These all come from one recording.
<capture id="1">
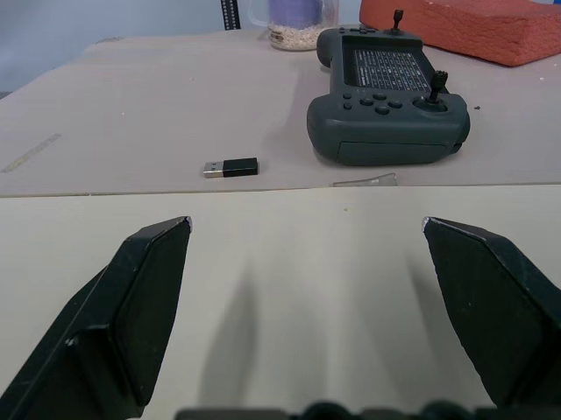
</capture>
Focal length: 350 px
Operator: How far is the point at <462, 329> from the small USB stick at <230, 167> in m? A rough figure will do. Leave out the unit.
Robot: 0.16
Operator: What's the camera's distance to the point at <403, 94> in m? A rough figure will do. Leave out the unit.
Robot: 0.21
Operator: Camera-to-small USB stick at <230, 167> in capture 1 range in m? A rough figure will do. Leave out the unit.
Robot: 0.21
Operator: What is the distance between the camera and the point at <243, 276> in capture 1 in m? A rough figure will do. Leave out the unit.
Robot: 0.15
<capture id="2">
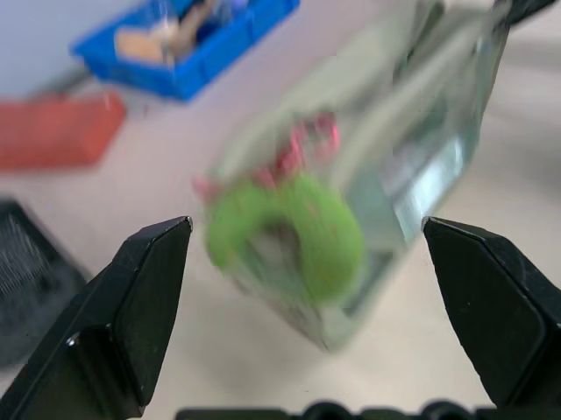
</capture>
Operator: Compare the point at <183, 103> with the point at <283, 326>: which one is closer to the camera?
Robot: point at <283, 326>
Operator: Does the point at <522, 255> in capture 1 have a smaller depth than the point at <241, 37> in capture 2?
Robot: Yes.
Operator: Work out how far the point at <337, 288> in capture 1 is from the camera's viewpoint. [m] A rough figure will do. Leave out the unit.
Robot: 0.14
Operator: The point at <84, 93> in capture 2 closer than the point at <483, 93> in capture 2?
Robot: No.
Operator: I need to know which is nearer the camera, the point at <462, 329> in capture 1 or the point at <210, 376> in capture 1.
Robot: point at <462, 329> in capture 1
